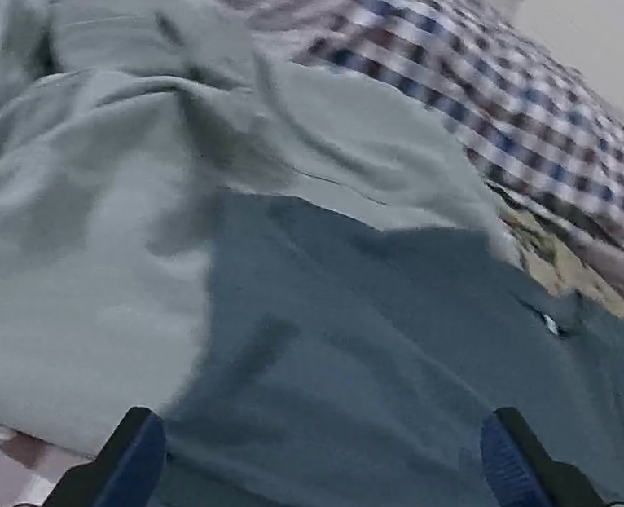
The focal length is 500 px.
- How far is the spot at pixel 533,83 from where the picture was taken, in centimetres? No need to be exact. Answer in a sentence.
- The distance from the camera to the spot at pixel 533,83 is 72 cm.
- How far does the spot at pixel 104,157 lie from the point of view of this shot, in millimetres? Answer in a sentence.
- The estimated depth of the spot at pixel 104,157 from the camera is 277 mm.
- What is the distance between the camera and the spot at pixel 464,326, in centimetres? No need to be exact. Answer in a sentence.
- The z-distance from the camera to the spot at pixel 464,326 is 37 cm.
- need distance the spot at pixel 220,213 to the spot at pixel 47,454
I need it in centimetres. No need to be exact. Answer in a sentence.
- The actual distance between the spot at pixel 220,213 and the spot at pixel 47,454 is close to 20 cm.
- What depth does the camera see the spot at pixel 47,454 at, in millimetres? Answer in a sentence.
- From the viewpoint of this photo, the spot at pixel 47,454 is 170 mm away.
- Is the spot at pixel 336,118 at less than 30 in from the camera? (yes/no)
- yes
